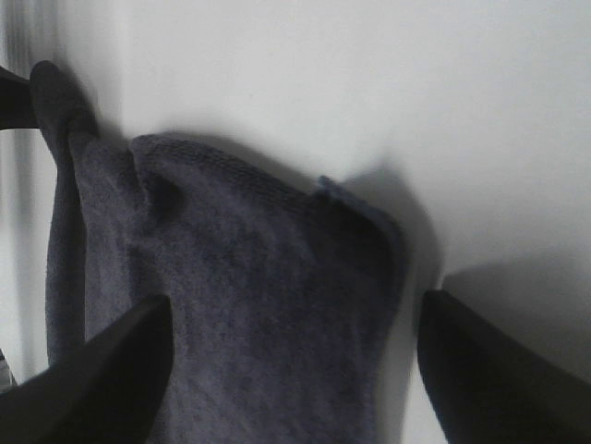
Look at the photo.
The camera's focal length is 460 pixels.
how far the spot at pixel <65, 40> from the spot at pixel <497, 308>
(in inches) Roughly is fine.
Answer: Approximately 11 in
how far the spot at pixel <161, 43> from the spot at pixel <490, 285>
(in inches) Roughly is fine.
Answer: Approximately 6 in
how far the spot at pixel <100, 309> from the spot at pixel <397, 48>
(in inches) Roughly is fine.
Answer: Approximately 10 in
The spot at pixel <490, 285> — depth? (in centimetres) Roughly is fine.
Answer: Approximately 11 cm
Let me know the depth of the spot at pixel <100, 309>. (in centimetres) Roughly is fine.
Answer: Approximately 30 cm
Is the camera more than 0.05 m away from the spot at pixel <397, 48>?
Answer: Yes
